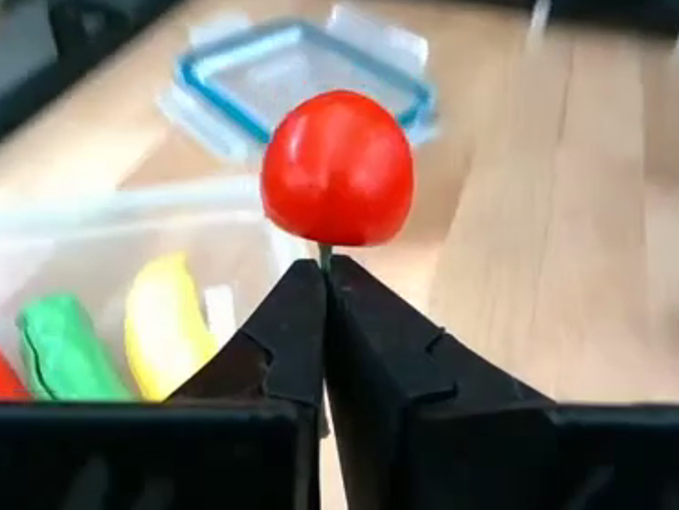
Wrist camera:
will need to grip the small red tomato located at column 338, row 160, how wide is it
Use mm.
25mm
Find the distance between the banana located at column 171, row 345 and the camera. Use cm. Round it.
22cm
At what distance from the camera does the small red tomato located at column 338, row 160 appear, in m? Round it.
0.10m
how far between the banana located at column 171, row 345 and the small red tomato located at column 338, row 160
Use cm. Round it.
15cm
